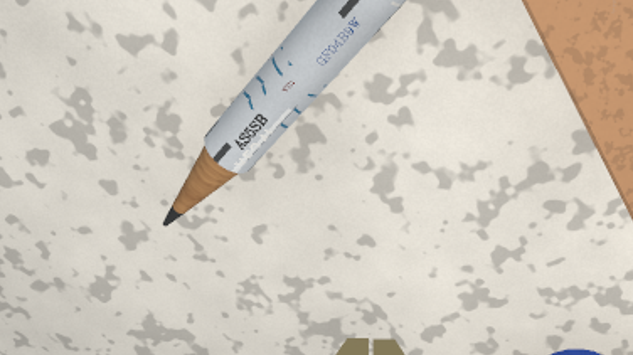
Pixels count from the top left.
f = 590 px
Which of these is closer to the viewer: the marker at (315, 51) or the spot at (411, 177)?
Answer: That would be the marker at (315, 51).
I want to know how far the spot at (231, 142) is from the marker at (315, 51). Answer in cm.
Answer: ~3.5 cm
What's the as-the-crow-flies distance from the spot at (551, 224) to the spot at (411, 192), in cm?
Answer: It comes to 4.4 cm.
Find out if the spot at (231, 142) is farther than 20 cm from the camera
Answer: No
